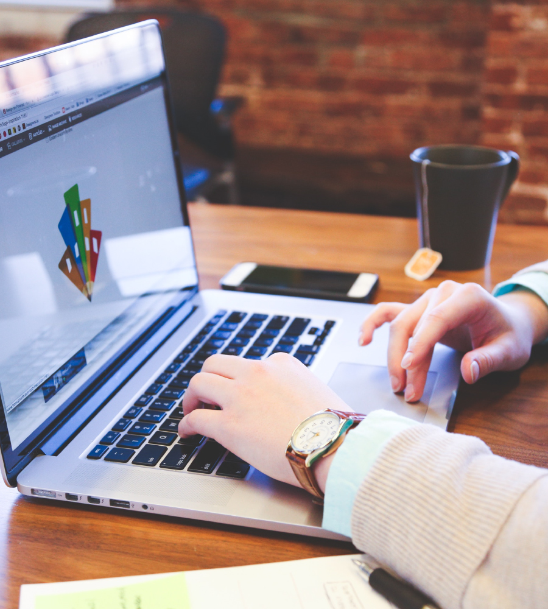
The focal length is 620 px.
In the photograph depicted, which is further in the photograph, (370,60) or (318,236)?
(370,60)

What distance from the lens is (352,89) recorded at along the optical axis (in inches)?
106

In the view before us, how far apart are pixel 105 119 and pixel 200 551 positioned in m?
0.43

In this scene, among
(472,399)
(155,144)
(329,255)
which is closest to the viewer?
(472,399)

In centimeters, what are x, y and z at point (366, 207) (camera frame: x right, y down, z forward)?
(38, -40, 257)

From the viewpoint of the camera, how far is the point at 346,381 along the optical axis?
2.06 feet

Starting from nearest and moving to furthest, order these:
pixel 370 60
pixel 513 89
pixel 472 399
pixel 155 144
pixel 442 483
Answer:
1. pixel 442 483
2. pixel 472 399
3. pixel 155 144
4. pixel 513 89
5. pixel 370 60

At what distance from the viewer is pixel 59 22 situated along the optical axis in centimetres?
308

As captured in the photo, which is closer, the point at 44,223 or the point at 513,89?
the point at 44,223

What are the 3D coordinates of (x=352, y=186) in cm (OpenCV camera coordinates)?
(34, -51, 265)

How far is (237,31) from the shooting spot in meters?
2.73

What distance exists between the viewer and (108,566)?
0.44 meters

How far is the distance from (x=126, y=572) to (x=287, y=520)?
117 millimetres

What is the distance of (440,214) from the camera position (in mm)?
856

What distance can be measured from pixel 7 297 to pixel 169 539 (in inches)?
9.0

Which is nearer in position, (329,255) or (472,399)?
(472,399)

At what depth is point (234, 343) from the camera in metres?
0.68

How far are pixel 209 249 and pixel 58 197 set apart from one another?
455mm

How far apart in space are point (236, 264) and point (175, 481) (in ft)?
1.65

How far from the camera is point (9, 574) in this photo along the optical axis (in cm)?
44

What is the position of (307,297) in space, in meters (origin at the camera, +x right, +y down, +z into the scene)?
(0.04, -0.01, 0.83)

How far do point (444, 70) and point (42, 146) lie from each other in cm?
232

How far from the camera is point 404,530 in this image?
41 cm
